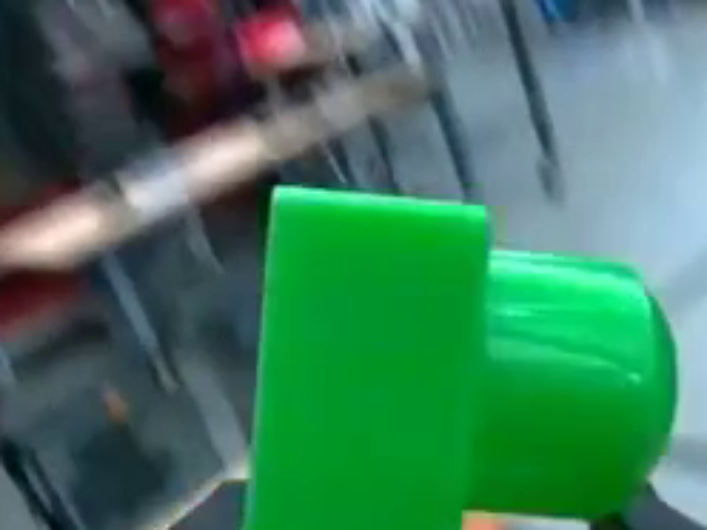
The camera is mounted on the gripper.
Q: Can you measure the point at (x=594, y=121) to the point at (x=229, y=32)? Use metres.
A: about 2.02 meters
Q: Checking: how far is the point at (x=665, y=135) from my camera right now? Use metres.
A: about 4.46 meters
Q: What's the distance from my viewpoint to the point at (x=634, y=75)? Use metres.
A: about 5.45 meters
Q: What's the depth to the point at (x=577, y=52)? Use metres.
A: about 5.82 meters
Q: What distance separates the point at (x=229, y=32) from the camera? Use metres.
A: about 4.49 meters
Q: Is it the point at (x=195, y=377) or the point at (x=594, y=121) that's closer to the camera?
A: the point at (x=195, y=377)
